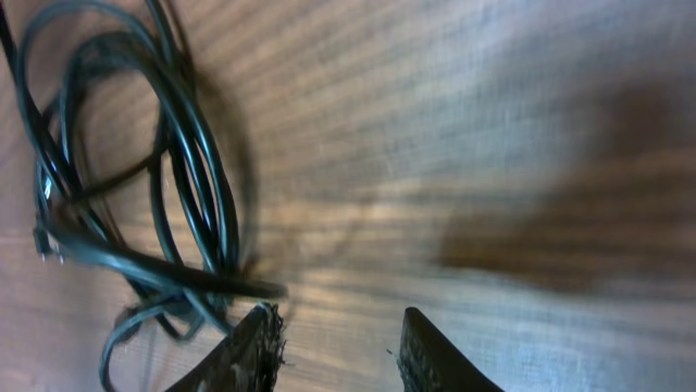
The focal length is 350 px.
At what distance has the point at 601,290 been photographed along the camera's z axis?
89 mm

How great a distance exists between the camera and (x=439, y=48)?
0.309 feet

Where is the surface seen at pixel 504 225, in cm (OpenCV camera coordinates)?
(4.4, 0.9, 9.7)

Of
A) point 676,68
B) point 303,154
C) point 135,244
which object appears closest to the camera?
point 676,68

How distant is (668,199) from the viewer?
78 mm

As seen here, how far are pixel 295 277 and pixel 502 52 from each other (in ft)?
0.349

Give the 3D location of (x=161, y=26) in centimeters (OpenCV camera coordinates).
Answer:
(-7.3, -6.7, 14.0)

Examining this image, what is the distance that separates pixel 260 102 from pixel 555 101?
0.306 ft

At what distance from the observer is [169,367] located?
218 mm

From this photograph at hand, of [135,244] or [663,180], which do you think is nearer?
[663,180]

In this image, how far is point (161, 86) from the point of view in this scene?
0.432 ft

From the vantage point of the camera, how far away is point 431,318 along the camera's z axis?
116mm

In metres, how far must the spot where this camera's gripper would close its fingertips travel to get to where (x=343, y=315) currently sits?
0.042

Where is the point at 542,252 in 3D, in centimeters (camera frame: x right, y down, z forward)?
(5.3, 1.5, 9.4)

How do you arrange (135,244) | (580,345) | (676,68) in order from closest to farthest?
(676,68) → (580,345) → (135,244)

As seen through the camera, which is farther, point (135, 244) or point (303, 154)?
point (135, 244)

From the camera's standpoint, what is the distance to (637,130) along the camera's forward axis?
78 mm

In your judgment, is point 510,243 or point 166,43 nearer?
point 510,243

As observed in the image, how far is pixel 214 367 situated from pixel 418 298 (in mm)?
72

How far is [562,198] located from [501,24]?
0.046m

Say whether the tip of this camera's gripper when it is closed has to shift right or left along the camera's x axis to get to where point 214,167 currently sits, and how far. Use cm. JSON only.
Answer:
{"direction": "left", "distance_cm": 4.9}

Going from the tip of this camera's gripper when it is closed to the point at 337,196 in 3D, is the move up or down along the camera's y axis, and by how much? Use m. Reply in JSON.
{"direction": "up", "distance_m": 0.034}

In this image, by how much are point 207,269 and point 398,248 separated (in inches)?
3.46

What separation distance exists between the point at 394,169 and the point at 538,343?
0.066 m

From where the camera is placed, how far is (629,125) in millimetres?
78

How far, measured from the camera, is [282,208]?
0.449 ft

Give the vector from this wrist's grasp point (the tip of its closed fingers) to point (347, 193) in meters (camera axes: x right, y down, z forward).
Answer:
(0.001, -0.035, 0.025)
